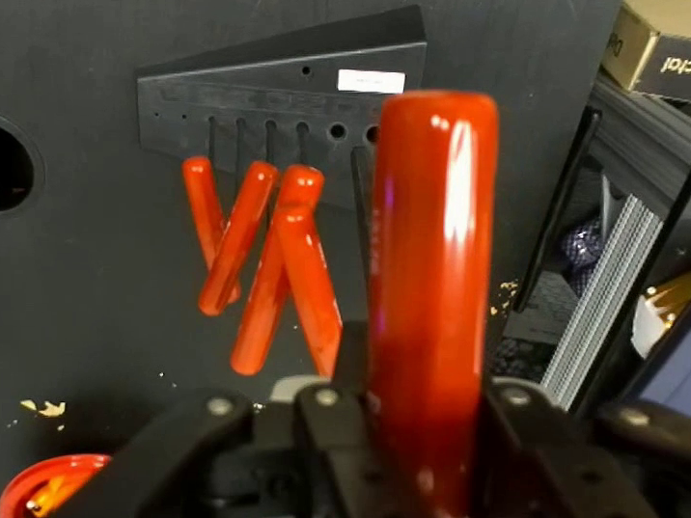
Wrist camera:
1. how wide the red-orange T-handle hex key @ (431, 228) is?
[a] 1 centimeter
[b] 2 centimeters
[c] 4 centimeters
b
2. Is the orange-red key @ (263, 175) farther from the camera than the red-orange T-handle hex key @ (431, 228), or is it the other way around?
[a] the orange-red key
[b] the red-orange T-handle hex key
a
